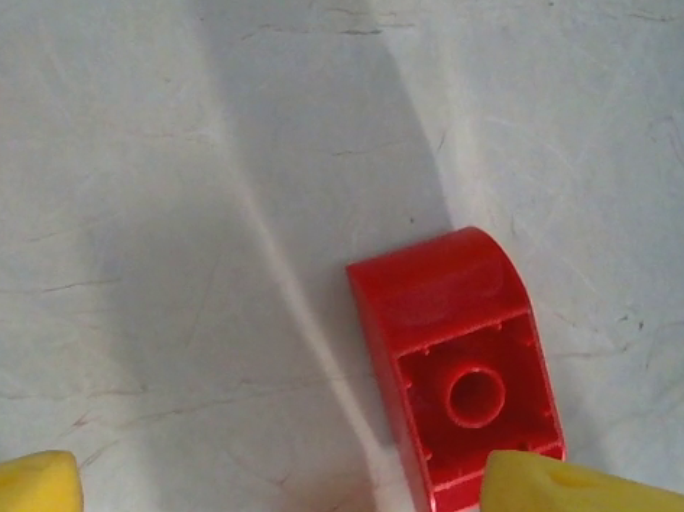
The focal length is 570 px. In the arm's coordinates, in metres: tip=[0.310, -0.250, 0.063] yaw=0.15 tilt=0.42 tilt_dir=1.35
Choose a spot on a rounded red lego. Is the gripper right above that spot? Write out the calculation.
Rounded red lego: pixel (454, 368)
Going straight down, the gripper lands at: (251, 405)
Gap right in the picture ≈ 0.040 m
Gap up in the picture ≈ 0.012 m
Picture right, in the arm's axes = (cos(yaw), sin(yaw)) = (cos(0.15), sin(0.15)) = (0.989, 0.149)
Picture up, in the arm's axes = (-sin(yaw), cos(yaw)) = (-0.149, 0.989)
Move = gap right × picture right + gap up × picture up = 0.040 × (0.989, 0.149) + 0.012 × (-0.149, 0.989) = (0.038, 0.018) m
New position = tip + move = (0.310, -0.250) + (0.038, 0.018) = (0.348, -0.232) m
Distance to move = √(0.038² + 0.018²) = 0.042 m
Lined up (within 0.02 m)? 0.042 ≥ 0.02, so no
